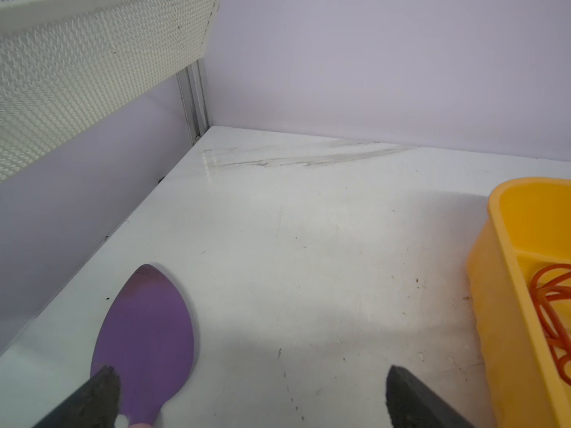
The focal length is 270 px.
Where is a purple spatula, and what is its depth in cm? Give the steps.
Pixel: (147, 339)
Edge pixels: (93, 352), (181, 387)
Apparent span = sqrt((181 - 93)^2 + (387 - 352)^2) = 95 px
True span: about 6.9 cm
Depth = focal length * true span / apparent span = 270 * 6.9 / 95 = 19.6 cm
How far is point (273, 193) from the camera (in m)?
0.314
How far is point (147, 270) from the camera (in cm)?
22.7
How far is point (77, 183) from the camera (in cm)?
28.9
